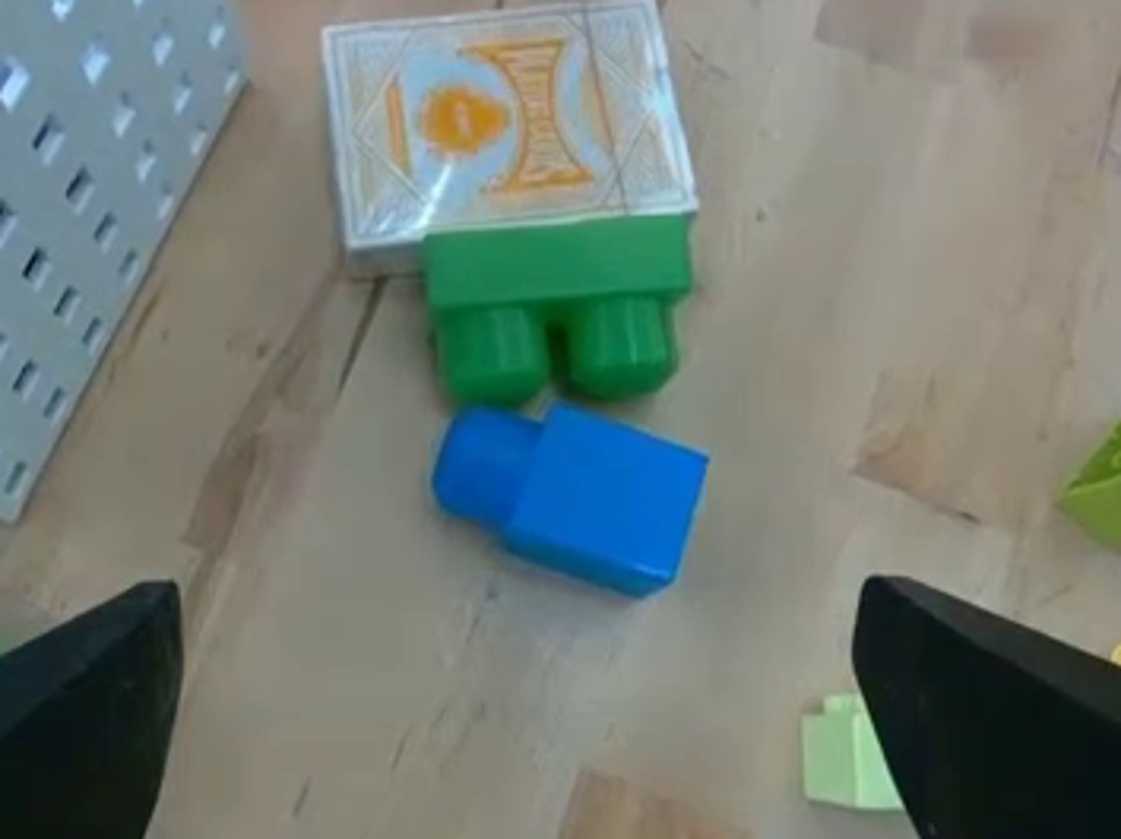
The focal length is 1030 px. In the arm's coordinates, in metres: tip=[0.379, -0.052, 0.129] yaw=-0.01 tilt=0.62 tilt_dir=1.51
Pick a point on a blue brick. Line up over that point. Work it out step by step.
Blue brick: at (571, 498)
Where the gripper would land: (459, 677)
Error right in the image ~ 0.024 m
Error up in the image ~ 0.037 m
Image right, in the arm's axes = (cos(yaw), sin(yaw)) = (cos(-0.01), sin(-0.01)) = (1.000, -0.010)
Image up, in the arm's axes = (-sin(yaw), cos(yaw)) = (0.010, 1.000)
Move = error right * image right + error up * image up = 0.024 * (1.000, -0.010) + 0.037 * (0.010, 1.000) = (0.024, 0.037) m
Goal = tip + move = (0.379, -0.052) + (0.024, 0.037) = (0.403, -0.015) m
Length of the move = sqrt(0.024**2 + 0.037**2) = 0.044 m
Lined up already (within 0.02 m)? 0.044 >= 0.02, so no
